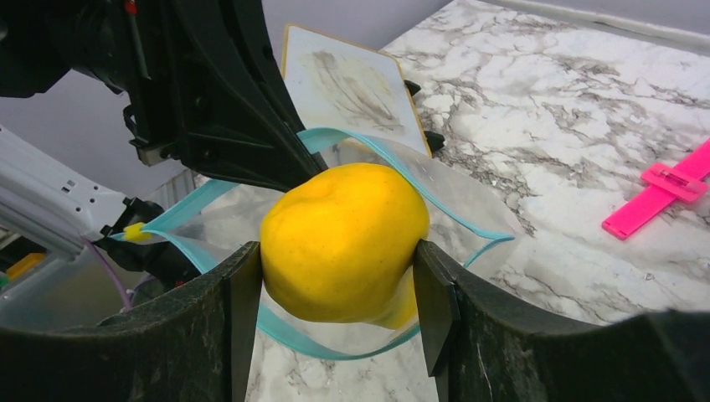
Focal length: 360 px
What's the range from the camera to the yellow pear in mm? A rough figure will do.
124

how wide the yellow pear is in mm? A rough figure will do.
58

